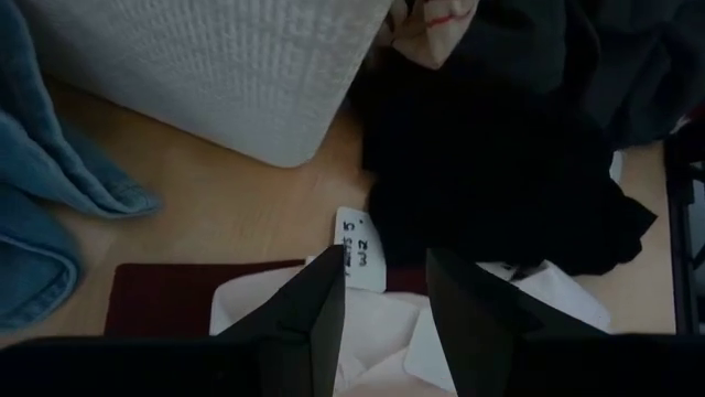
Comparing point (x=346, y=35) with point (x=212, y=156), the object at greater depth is point (x=212, y=156).
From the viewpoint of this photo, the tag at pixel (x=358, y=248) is 8.6 inches away.
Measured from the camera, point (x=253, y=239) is 8.2 inches away.
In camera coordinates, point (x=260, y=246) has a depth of 8.2 inches.
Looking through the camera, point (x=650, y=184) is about 12.0 inches away.
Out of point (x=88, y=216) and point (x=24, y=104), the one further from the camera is point (x=88, y=216).
